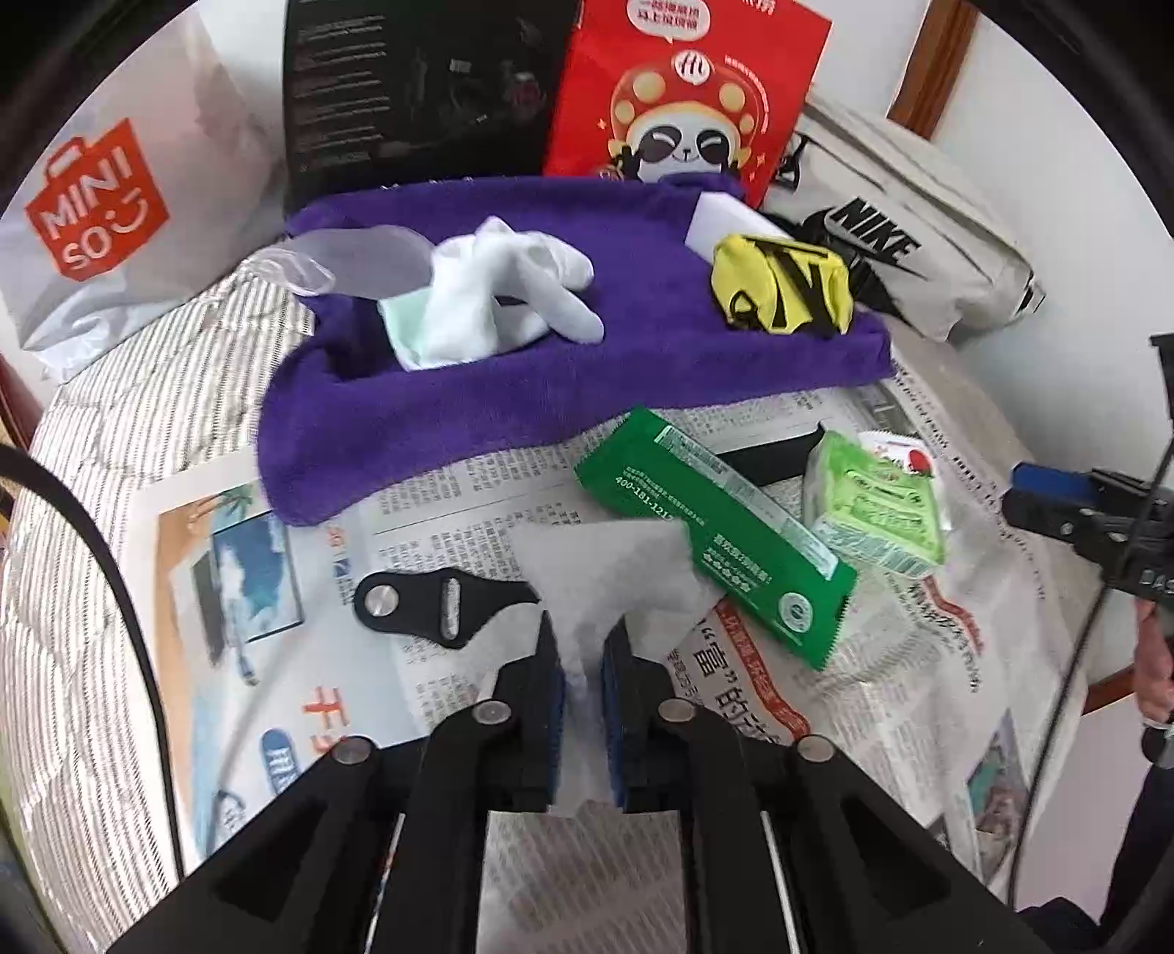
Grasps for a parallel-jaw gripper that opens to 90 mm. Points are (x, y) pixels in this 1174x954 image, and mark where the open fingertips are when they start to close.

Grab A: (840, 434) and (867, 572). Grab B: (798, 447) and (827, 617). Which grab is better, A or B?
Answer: A

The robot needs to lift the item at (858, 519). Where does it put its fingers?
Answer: [[868, 445], [882, 584]]

